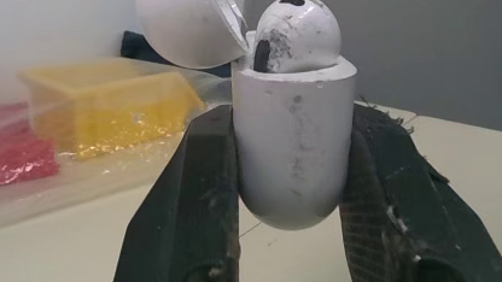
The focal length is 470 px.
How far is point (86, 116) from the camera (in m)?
0.487
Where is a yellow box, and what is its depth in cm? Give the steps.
Pixel: (97, 107)
Opposite edges: (32, 116), (197, 96)
Size in the image = √((197 − 32)² + (116 − 96)²) = 166 px
Real size ≈ 19.2 cm
Distance from the camera = focal length × real size / size in the image = 470 × 19.2 / 166 = 54.4 cm
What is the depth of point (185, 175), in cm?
7.1
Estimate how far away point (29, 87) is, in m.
0.572
